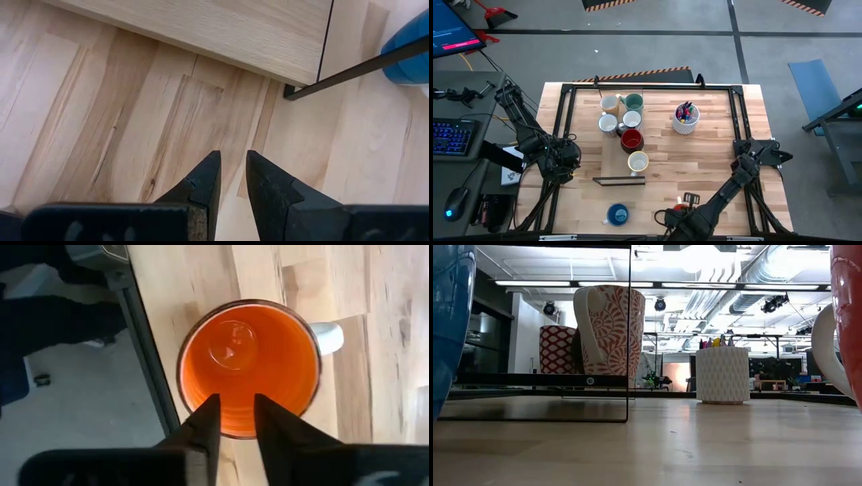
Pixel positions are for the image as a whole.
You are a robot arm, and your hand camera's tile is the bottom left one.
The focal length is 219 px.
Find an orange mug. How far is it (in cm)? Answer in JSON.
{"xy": [249, 365], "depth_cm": 22.3}
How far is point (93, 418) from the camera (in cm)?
109.2
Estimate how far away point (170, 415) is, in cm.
24.6
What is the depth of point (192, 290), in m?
0.211
